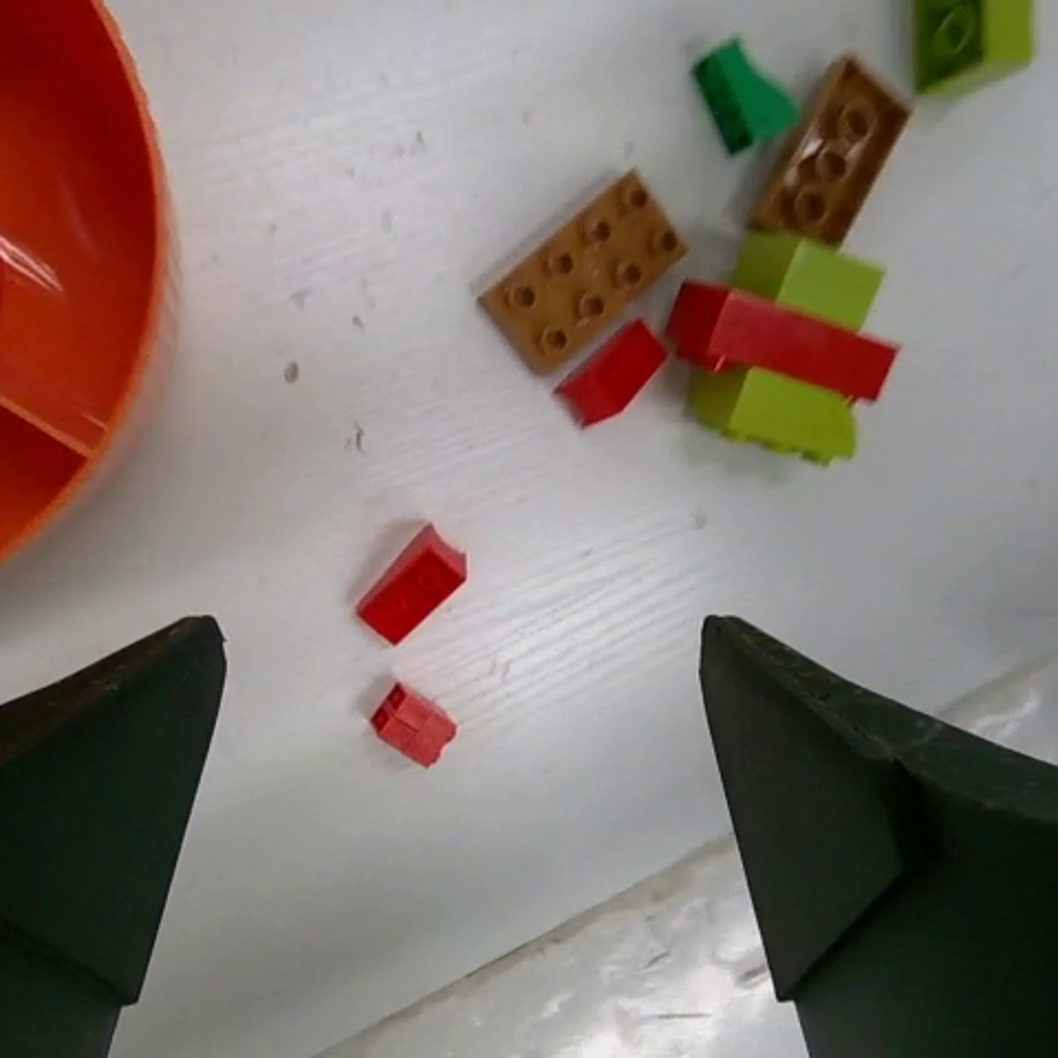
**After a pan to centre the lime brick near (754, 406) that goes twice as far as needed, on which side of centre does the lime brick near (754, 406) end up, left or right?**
left

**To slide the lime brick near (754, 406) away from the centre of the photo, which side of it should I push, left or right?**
left

